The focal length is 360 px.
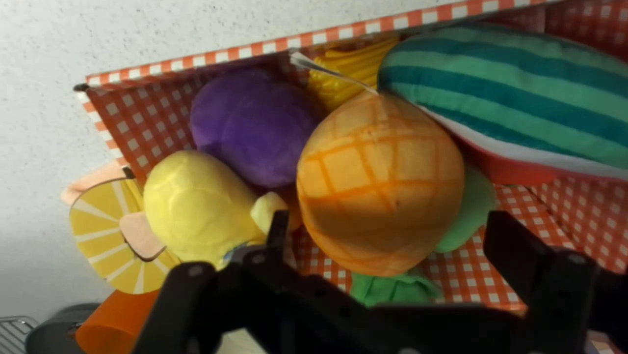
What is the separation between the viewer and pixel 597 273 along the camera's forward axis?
11.0cm

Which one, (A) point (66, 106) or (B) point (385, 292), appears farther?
(A) point (66, 106)

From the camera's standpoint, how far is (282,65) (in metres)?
0.225

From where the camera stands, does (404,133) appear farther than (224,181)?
No

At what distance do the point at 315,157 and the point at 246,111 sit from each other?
54 millimetres

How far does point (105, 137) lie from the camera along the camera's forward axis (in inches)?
7.35

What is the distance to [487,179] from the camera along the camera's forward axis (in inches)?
8.48

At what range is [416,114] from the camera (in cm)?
16.0

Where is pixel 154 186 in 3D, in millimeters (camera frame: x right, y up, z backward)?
(-78, -4, -176)

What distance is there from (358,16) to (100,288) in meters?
0.426

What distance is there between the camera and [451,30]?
0.154 meters

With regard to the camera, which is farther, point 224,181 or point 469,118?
point 224,181

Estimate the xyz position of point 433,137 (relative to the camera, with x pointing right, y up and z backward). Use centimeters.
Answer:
(5.1, 1.7, -15.5)

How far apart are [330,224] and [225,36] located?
0.529 ft

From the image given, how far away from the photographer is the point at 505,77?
137 millimetres

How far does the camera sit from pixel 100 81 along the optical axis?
164 mm

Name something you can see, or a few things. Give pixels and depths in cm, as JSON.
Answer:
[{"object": "green-striped watermelon slice", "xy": [510, 93], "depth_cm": 13.6}, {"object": "orange crosshatched pineapple", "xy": [380, 182], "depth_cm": 14.7}]

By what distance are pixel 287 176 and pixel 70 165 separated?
24.7 centimetres
